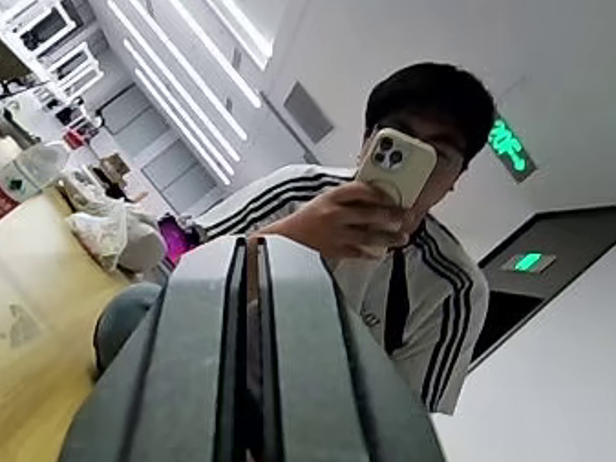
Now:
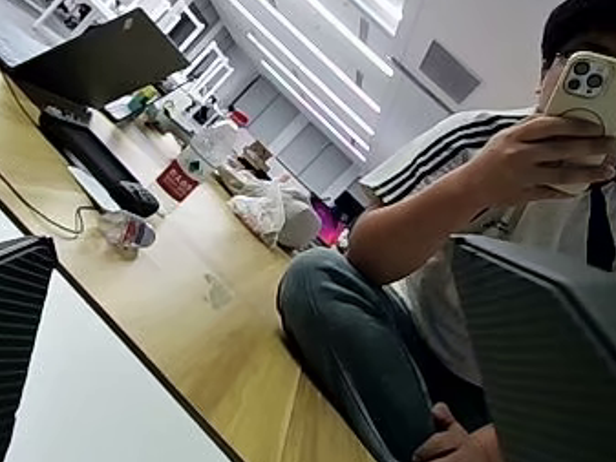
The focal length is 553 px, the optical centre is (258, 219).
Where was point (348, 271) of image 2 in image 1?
hidden
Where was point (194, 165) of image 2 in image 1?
[16, 183]
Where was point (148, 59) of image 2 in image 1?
out of view
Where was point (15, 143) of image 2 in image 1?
out of view
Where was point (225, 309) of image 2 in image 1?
[27, 347]
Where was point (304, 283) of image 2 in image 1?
[122, 321]
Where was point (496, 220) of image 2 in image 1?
hidden
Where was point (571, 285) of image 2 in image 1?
on the gripper
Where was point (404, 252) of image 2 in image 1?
hidden
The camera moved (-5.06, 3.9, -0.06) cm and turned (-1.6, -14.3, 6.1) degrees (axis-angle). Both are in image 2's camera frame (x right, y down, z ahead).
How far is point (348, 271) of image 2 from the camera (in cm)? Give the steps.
Same point in image 1: hidden, so can't triangulate
Estimated depth ~ 88.4 cm
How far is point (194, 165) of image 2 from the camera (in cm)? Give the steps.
Same point in image 1: (16, 183)
Lens distortion: small
With the camera's turn undone = (16, 183) rotated by (1.6, 14.3, -6.1) degrees = (164, 188)
Disparity in x = 164 - 194 = -30 px
Pixels from centre = 164 - 258 = -94 px
Depth = (focal length * move right - pixels from centre * move ahead) / disparity = (553 * (-5.06) - (-94) * (-0.06)) / (-30) = (-2798.18 - 5.64) / (-30) = -2803.82 / (-30) = 93.5 cm
